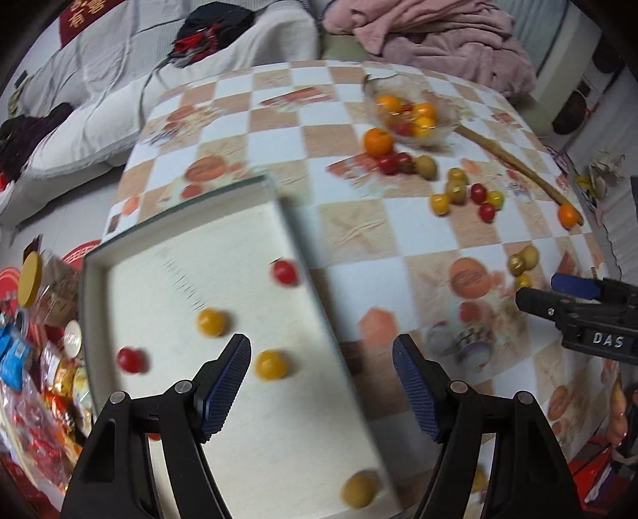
Q: Find the tray. Give the pixel, then the depth in m. (Use "N/A" if it's out of view.)
A: (246, 259), 0.198 metres
Q: Which one is deeper in the image, the point at (418, 271) or the point at (393, 66)?
A: the point at (393, 66)
Q: From this vantage point, how far off is the point at (260, 246) (m)?
A: 0.204 metres
